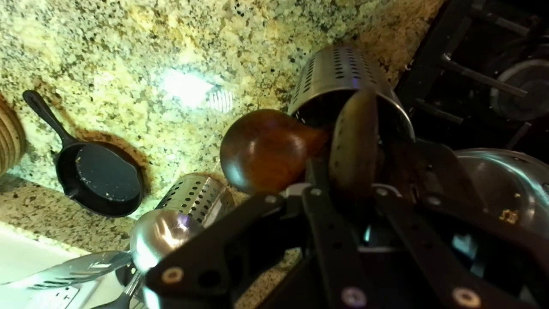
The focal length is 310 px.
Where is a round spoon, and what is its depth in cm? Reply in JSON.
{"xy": [266, 150], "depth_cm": 24.3}
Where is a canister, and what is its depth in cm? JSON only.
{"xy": [343, 71], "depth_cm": 30.5}
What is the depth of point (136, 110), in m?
0.505
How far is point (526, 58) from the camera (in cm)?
39.4
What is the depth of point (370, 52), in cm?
41.2
